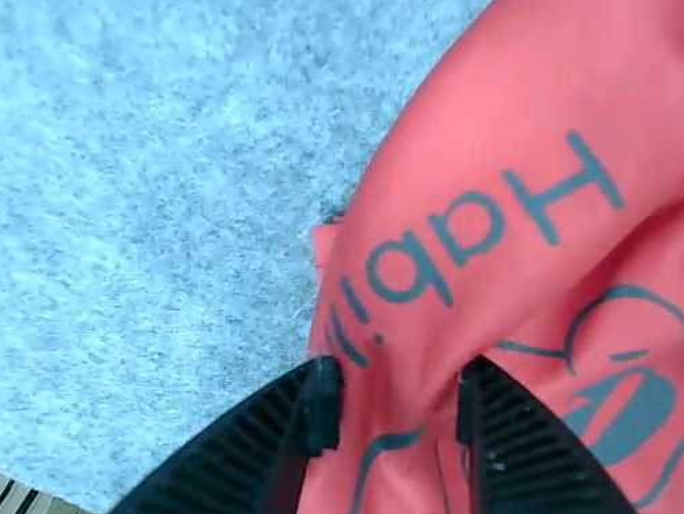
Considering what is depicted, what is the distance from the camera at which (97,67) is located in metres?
0.147

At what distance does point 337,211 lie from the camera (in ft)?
0.542

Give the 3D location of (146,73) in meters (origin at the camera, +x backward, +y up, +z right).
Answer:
(-0.147, 0.042, -0.045)

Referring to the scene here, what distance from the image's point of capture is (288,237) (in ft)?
0.555

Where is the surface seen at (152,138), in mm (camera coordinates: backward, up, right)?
(-155, 29, -46)

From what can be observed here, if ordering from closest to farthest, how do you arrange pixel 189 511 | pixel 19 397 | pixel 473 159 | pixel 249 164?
pixel 189 511 → pixel 473 159 → pixel 249 164 → pixel 19 397

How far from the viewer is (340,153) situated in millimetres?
157

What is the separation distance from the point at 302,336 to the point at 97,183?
0.232 ft

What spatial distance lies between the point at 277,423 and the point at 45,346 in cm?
11.2

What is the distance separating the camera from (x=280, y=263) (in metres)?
0.173

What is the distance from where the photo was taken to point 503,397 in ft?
0.367

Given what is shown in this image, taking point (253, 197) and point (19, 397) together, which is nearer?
point (253, 197)

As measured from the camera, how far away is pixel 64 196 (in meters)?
0.163

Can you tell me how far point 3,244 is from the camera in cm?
17.1

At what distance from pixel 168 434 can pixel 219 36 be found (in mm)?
131

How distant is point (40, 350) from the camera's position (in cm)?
19.0

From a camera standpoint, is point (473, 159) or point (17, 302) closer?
point (473, 159)

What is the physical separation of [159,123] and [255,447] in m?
0.087

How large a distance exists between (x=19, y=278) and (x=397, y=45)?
0.121 metres

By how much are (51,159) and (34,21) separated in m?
0.033

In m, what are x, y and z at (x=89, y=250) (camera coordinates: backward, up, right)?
(-0.172, 0.002, -0.069)

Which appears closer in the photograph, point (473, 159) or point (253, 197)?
point (473, 159)

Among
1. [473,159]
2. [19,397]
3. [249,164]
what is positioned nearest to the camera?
[473,159]
